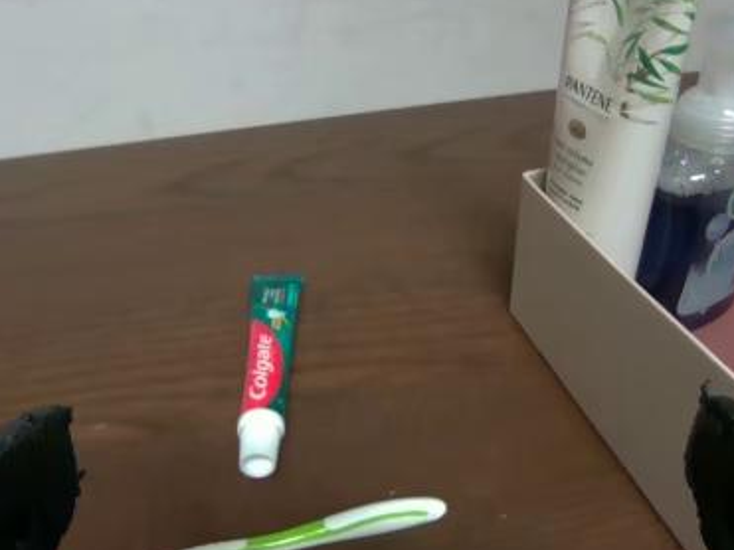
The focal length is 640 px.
[INFO] fingertip distance (the bottle seen at (717, 169)): 26.7 cm
[INFO] end effector aim correction toward the toothbrush: right: 0.8 cm / down: 15.4 cm
[INFO] required lateral move for the toothpaste tube seen at (274, 287): left
